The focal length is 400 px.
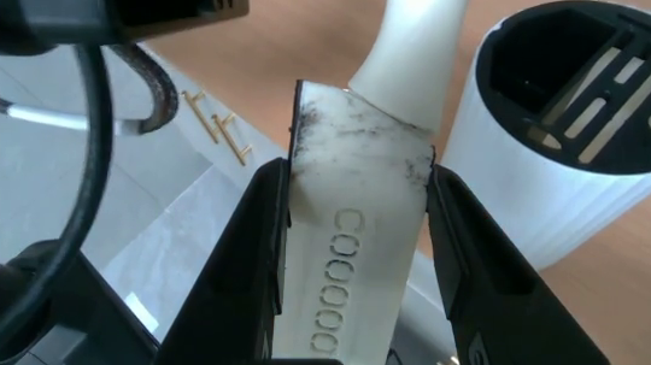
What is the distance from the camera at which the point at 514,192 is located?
0.852 ft

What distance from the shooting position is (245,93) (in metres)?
0.548

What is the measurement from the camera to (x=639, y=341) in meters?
0.329

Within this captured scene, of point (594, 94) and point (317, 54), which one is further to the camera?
point (317, 54)

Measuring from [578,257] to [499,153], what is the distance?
0.659ft

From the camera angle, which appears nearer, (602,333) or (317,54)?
(602,333)

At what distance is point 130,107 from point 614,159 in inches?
41.50

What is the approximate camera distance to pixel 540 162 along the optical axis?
228 millimetres

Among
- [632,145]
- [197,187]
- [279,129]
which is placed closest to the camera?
[632,145]

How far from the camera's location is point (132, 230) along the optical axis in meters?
1.269

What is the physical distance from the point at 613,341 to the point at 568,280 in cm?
5.8

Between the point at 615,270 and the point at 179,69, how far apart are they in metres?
0.600

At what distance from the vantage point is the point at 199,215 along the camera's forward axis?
1355mm

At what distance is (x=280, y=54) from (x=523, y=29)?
367 mm

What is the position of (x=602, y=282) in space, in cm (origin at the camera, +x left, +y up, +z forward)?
(-25.4, -9.2, 35.6)

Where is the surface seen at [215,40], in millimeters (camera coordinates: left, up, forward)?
(174, 224, 618)

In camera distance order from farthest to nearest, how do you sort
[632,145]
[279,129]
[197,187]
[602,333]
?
1. [197,187]
2. [279,129]
3. [602,333]
4. [632,145]

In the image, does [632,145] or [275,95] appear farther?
[275,95]

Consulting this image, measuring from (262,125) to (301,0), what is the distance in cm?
25.4

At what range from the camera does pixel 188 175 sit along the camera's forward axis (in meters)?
1.311

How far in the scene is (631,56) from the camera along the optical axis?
0.827 feet

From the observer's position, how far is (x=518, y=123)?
240 millimetres

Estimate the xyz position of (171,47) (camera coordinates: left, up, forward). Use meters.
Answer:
(0.245, 0.215, 0.627)
